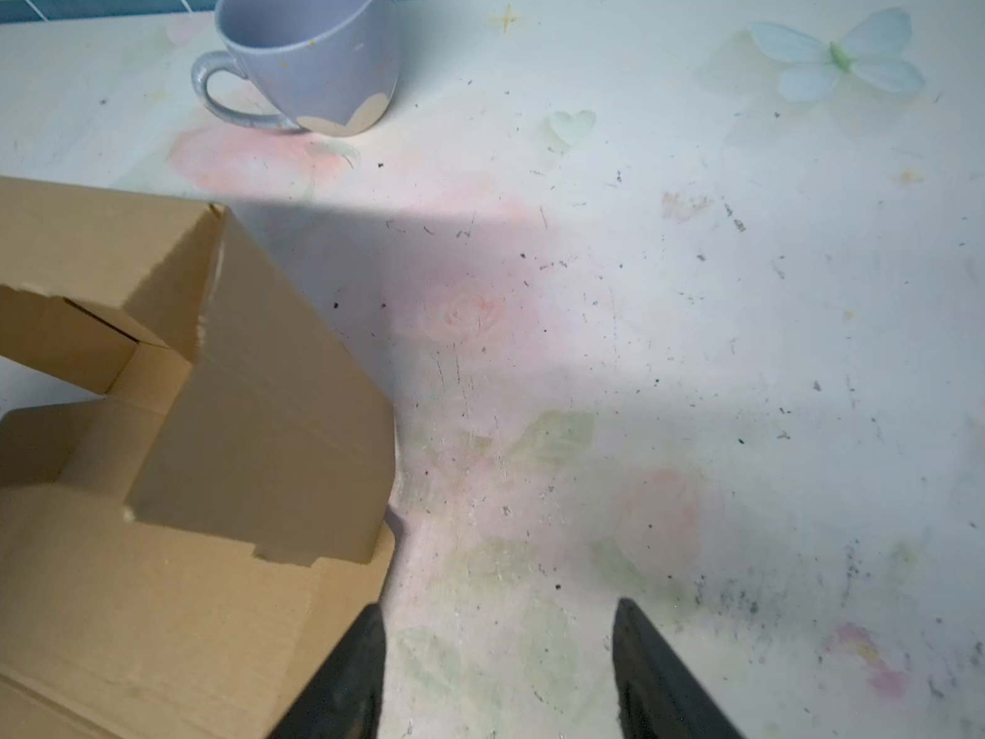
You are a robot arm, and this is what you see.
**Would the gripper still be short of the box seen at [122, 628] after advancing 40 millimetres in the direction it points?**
yes

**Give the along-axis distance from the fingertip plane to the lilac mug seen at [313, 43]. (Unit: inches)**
approx. 10.1 inches

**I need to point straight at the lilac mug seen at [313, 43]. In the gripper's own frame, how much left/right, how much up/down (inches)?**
left by 4.2 inches, then up by 5.7 inches

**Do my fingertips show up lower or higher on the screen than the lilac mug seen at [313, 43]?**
lower

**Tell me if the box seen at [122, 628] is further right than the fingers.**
no

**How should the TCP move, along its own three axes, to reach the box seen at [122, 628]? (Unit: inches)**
left by 7.7 inches, then down by 4.8 inches, then forward by 3.3 inches

